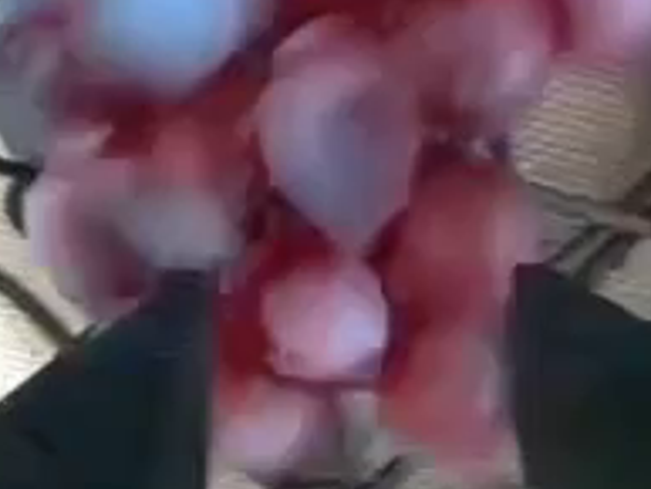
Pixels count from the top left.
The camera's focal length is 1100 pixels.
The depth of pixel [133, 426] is 2.9 in.
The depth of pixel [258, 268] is 4.9 in.
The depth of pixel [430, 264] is 4.9 in.
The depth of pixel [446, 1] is 4.8 in.
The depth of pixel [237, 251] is 4.9 in.
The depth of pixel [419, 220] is 4.9 in.
